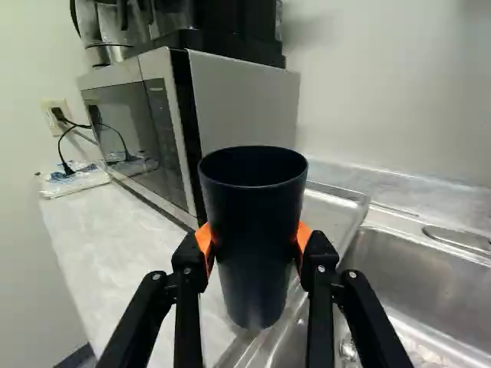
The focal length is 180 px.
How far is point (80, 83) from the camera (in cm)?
47.9
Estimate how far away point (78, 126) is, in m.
0.574
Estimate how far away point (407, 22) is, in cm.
36.3
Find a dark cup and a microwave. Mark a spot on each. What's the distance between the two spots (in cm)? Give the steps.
Dark cup: at (253, 172), depth ≈ 17.9 cm
Microwave: at (166, 106), depth ≈ 26.8 cm
Offset across the image ≈ 16.6 cm
Depth offset = 26.8 − 17.9 = 8.9 cm
Total distance = √(offset across the image² + depth offset²) = √(16.6² + 8.9²) = 18.8 cm
